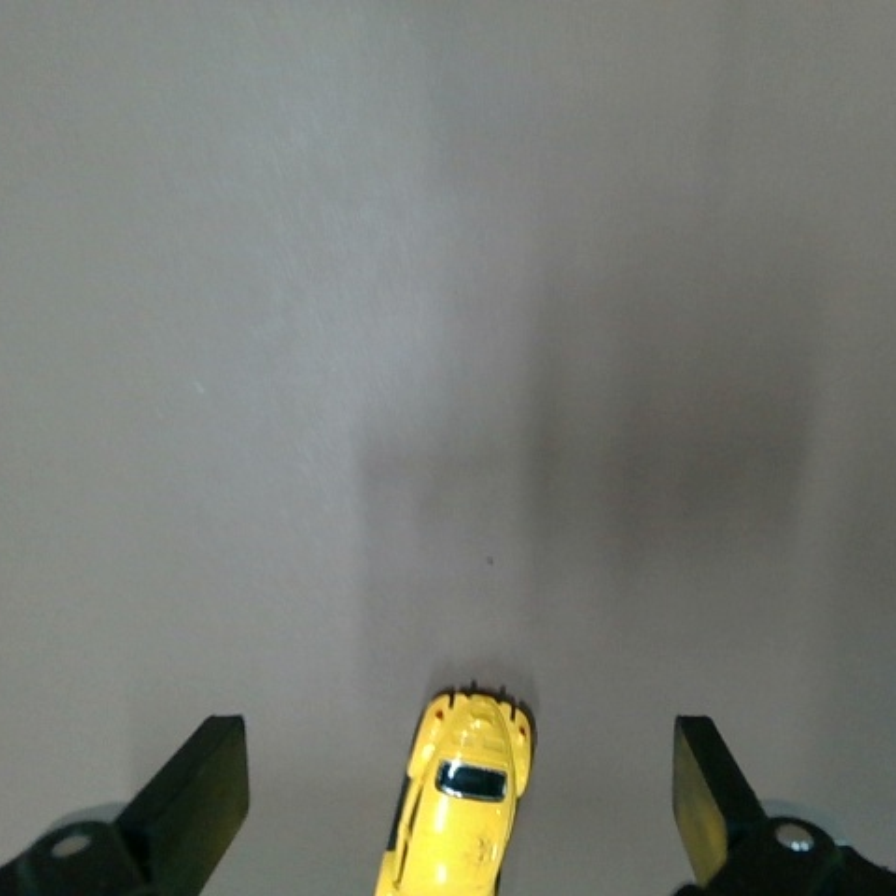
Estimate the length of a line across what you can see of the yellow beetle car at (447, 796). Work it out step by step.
Real size ≈ 4.5 cm
Endpoints: (403, 785), (516, 815)
Size in pixels = sqrt((516 - 403)^2 + (815 - 785)^2) = 117 px
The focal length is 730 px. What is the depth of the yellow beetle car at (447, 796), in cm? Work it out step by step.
Distance = focal length * real size / size in pixels = 730 * 4.5 / 117 = 28.1 cm
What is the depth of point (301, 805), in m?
0.291
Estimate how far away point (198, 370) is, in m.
0.260
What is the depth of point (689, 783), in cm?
13.4
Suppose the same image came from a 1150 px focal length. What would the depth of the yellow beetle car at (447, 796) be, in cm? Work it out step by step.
Distance = focal length * real size / size in pixels = 1150 * 4.5 / 117 = 44.2 cm
